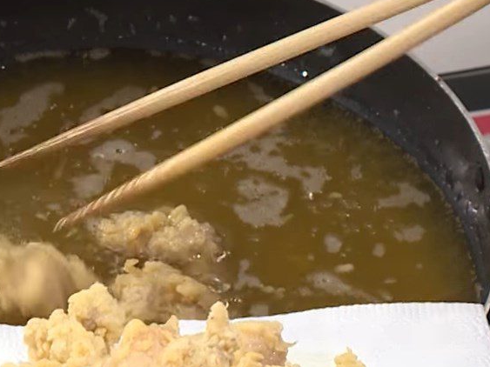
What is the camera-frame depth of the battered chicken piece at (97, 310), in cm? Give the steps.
Opposite edges: (70, 296), (120, 336)
True span across the view: about 2.1 cm
Span in pixels = sqrt((120 - 70)^2 + (336 - 296)^2) = 64 px
Focal length: about 1720 px
Distance = focal length * true span / span in pixels = 1720 * 2.1 / 64 = 56.4 cm
